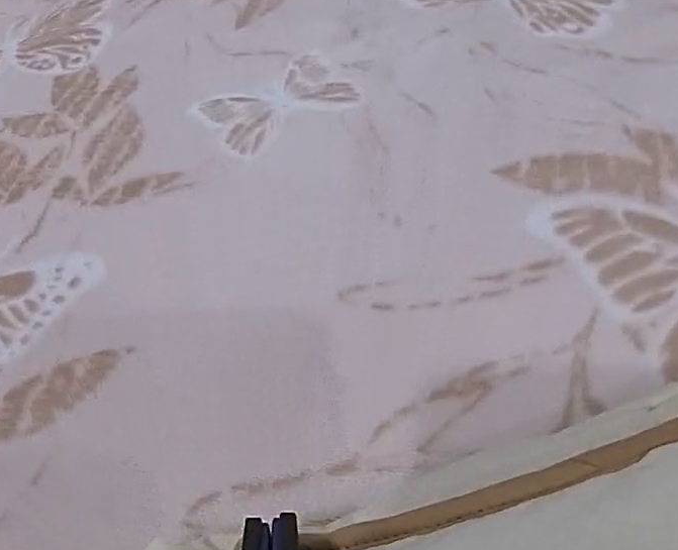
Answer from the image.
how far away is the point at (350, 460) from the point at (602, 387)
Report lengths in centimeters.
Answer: 7 centimeters
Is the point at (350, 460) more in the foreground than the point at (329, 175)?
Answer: yes
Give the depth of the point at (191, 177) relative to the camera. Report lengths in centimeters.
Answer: 22 centimeters
